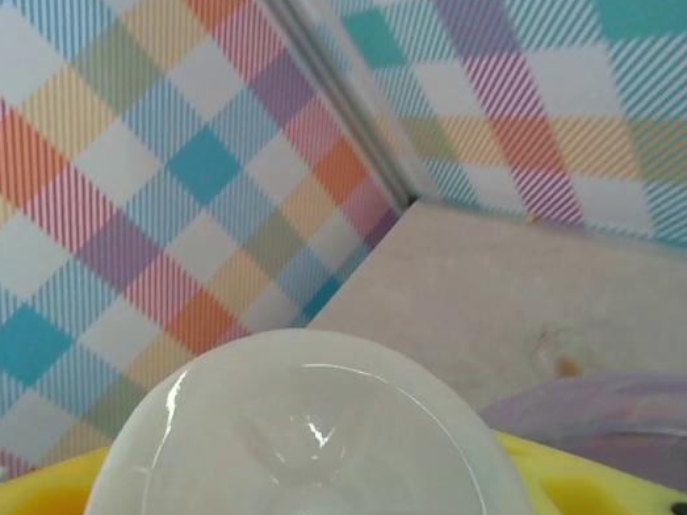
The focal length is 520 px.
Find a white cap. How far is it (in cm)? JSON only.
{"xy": [301, 451], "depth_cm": 7.0}
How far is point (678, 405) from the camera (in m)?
0.21
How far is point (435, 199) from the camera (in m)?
0.91
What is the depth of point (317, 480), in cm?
6.8
